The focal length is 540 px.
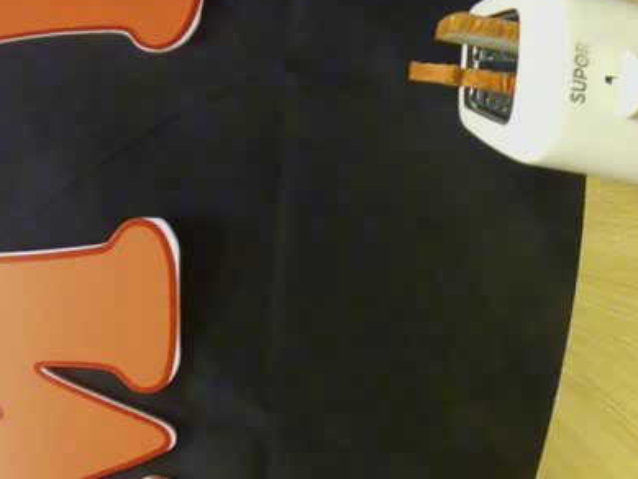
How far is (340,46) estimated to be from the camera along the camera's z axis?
436 mm

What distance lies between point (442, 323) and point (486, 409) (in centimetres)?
10.8

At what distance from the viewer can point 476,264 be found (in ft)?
1.485

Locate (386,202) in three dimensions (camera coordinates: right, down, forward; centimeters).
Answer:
(5.6, -3.7, 44.2)

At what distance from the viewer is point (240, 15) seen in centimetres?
42.5

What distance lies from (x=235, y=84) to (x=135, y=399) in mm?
318

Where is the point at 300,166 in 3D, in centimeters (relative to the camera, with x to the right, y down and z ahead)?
(-1.5, -7.0, 43.4)

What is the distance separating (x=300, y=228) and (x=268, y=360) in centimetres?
12.9

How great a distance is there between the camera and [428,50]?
1.455ft

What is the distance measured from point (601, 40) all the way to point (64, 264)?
0.420 metres

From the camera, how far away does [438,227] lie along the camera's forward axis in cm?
44.7

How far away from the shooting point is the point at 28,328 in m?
0.408

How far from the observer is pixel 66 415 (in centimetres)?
41.2

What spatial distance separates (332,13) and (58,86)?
24.5 cm

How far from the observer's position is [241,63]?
42.7 cm

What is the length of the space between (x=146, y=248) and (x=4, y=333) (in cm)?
16.2

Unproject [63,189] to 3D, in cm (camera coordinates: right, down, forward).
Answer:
(-21.5, -6.0, 41.4)

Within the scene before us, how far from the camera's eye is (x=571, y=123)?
0.234 meters
